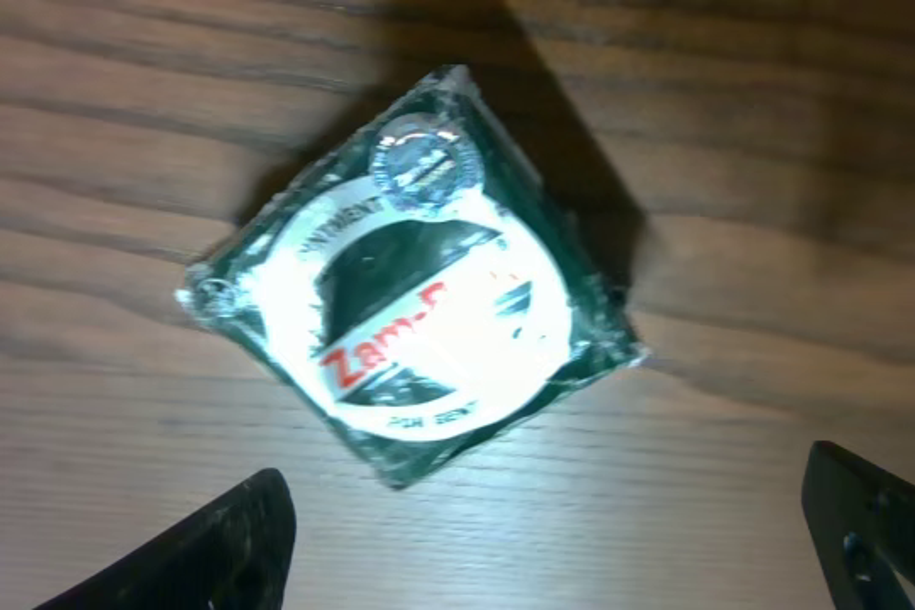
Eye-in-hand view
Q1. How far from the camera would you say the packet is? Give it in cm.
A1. 10

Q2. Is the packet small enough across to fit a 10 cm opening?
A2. yep

